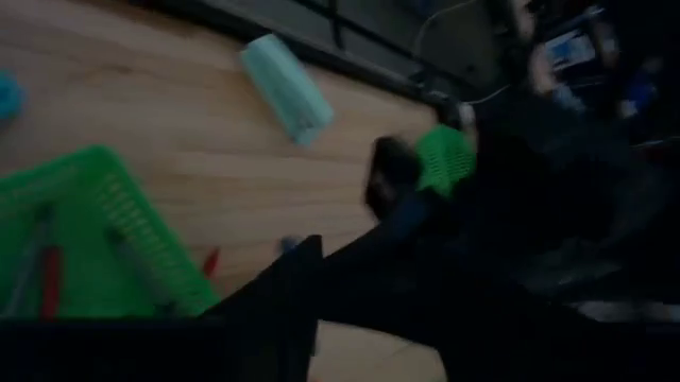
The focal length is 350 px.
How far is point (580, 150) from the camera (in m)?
0.128
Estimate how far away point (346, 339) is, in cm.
39.6
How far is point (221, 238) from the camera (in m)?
0.317
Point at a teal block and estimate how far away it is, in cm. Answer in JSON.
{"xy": [284, 86], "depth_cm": 36.7}
